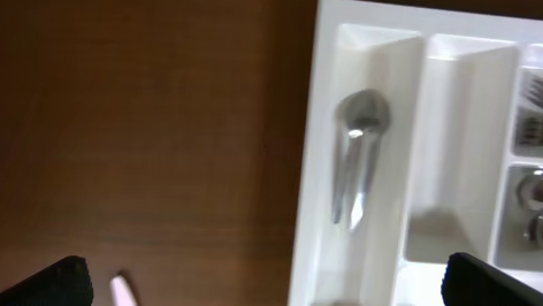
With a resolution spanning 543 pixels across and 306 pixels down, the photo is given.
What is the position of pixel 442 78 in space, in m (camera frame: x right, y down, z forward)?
(0.164, -0.072, 0.356)

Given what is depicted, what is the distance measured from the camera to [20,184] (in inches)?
14.26

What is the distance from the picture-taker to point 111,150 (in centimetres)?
36.0

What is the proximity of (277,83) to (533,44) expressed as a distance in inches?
8.70

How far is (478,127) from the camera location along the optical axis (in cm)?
34.4

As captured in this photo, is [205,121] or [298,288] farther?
[205,121]

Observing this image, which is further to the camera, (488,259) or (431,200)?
(431,200)

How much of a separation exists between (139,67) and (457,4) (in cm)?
30.9

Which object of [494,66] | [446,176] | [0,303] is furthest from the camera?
[446,176]

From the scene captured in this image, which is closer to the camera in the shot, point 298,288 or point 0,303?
point 0,303

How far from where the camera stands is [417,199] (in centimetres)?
37.0

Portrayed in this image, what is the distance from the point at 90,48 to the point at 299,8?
0.20 m

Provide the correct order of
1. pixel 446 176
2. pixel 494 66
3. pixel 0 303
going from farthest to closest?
1. pixel 446 176
2. pixel 494 66
3. pixel 0 303

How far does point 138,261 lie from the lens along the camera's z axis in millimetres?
375

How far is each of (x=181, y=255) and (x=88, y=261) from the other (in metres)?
0.09

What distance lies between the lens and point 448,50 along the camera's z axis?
0.34 metres

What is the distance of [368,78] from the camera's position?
0.35 m

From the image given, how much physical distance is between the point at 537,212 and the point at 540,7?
19.8 centimetres

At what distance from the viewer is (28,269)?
0.37 metres

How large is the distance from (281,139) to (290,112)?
0.092ft

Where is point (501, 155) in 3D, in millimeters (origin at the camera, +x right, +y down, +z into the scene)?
(199, 2, 322)

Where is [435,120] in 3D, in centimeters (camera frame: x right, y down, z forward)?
(15.9, -3.2, 36.1)

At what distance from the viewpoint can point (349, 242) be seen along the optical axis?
37.5cm
